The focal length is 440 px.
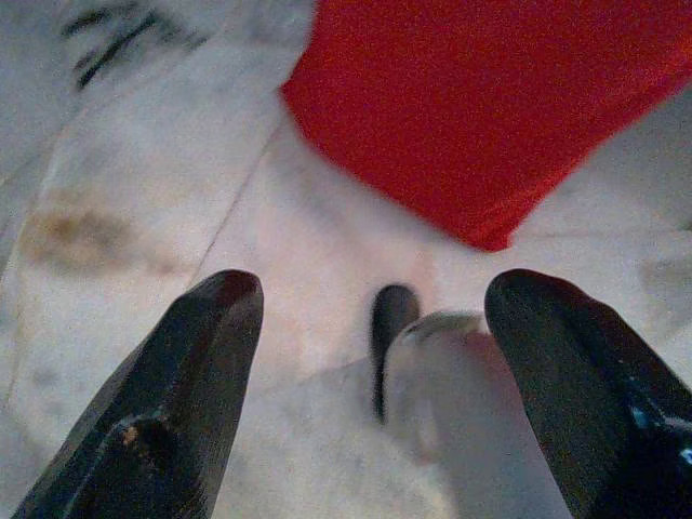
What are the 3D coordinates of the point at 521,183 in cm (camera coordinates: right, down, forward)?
(18.8, -8.0, 47.5)

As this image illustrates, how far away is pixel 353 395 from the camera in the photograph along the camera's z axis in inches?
24.50

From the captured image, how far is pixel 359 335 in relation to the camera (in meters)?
0.62

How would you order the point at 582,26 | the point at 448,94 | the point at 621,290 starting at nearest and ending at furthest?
the point at 582,26, the point at 448,94, the point at 621,290

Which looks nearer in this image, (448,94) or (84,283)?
(448,94)

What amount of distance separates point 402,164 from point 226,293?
0.47m

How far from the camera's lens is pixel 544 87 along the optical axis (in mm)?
378

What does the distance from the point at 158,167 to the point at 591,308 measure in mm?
669

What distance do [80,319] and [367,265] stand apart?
1.406 feet

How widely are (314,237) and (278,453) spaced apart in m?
0.31

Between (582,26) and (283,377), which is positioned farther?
(283,377)

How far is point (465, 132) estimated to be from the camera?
1.465 feet

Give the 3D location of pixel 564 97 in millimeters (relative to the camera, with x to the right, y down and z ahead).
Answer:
(189, -139, 380)

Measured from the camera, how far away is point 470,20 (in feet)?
1.18

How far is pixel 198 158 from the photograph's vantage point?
64.3 cm

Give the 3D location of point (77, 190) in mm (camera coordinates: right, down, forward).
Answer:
(-402, -98, 646)

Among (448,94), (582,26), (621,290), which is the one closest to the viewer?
(582,26)

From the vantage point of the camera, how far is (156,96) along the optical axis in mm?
646

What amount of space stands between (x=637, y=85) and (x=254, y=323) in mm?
398

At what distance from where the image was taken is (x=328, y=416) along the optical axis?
623 millimetres

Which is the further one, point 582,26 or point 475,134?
point 475,134

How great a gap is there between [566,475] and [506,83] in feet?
1.26

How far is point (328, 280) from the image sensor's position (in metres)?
0.63
